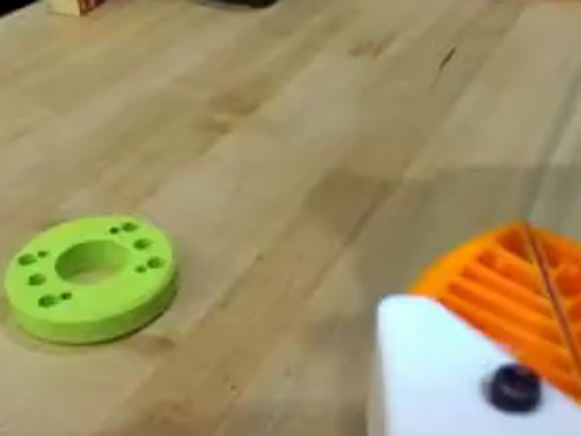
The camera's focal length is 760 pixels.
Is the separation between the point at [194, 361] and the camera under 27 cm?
no
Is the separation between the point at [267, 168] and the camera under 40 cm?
no
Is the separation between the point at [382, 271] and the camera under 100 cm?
yes
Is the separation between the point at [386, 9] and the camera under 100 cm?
yes
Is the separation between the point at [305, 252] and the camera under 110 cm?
yes
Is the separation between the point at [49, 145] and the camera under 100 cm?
yes
